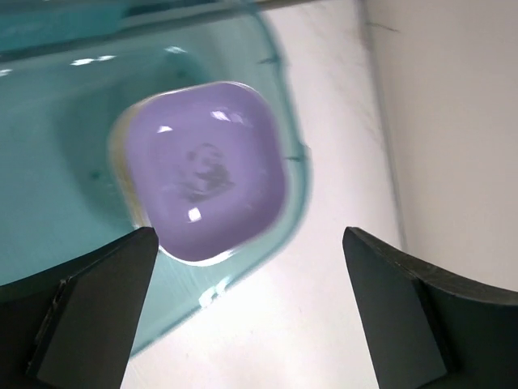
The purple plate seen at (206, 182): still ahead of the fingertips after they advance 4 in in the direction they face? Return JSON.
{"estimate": true}
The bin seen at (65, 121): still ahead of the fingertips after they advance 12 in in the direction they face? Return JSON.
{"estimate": false}
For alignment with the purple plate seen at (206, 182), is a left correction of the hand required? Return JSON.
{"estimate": true}
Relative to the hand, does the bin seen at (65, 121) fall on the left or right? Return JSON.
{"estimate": "left"}
